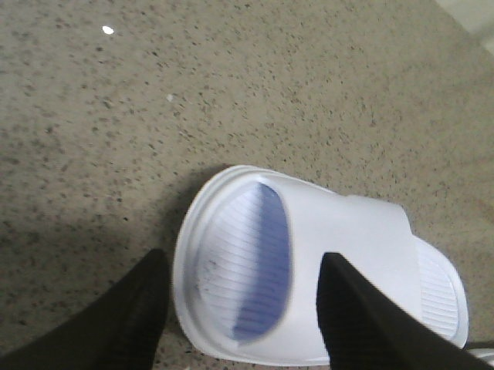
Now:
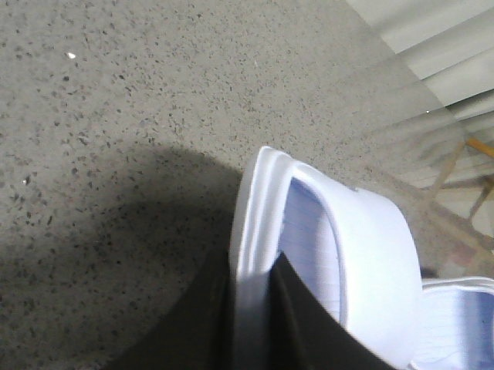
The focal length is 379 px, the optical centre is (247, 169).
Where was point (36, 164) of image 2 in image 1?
[61, 118]
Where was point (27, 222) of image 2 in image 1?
[43, 165]
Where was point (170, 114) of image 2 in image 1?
[202, 94]
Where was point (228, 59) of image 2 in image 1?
[276, 51]
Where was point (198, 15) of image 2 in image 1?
[249, 8]
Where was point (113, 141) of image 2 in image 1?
[138, 110]
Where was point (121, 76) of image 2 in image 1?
[157, 55]
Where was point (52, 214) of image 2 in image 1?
[67, 163]
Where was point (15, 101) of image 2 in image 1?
[52, 64]
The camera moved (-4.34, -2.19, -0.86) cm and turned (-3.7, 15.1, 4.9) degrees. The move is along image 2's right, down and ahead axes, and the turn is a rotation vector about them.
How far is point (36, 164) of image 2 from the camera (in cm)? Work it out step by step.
In image 1: (61, 118)
Lens distortion: small
Corrected for the turn = (61, 118) rotated by (3.7, -15.1, -4.9) degrees = (-94, 105)
Parallax in x = -94 − 36 = -130 px
Pixels from centre = -94 − 247 = -341 px
Depth = (focal length × move right − pixels from centre × move ahead) / parallax = (379 × (-4.34) − (-341) × (-0.86)) / (-130) = (-1644.86 − 293.26) / (-130) = -1938.12 / (-130) = 14.9 cm
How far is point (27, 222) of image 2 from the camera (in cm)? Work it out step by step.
In image 1: (43, 165)
Lens distortion: small
Corrected for the turn = (43, 165) rotated by (3.7, -15.1, -4.9) degrees = (-112, 163)
Parallax in x = -112 − 27 = -139 px
Pixels from centre = -112 − 247 = -359 px
Depth = (focal length × move right − pixels from centre × move ahead) / parallax = (379 × (-4.34) − (-359) × (-0.86)) / (-139) = (-1644.86 − 308.74) / (-139) = -1953.6 / (-139) = 14.1 cm
